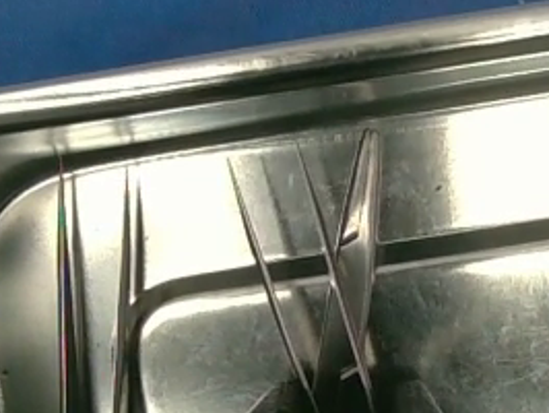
Q: Depth of the tray at pixel (343, 50) from the viewer? I need it in centimeters. Round it.
A: About 12 cm.
Q: which is deeper the point at (195, 409) or the point at (448, 27)
A: The point at (195, 409).
Q: Find the distance between the point at (469, 48) and the camera. I need it in centimeters. Round it.
A: About 12 cm.
Q: Roughly how far is the tray at pixel (343, 50) from the point at (195, 409) in the actual scene? I need it in centimeters. Round it.
A: About 7 cm.
Q: How far does the point at (417, 83) lie from the point of view of this shot? I need it in centimeters. Round it.
A: About 14 cm.
Q: Less than 35 cm between the lens and the point at (318, 23)?
A: Yes.
Q: Give me the range from the camera to the point at (3, 129). I need it in centimeters. Round it.
A: About 13 cm.
Q: Could you estimate how far the point at (162, 300) is from the camera? I need it in centimeters. Round it.
A: About 15 cm.
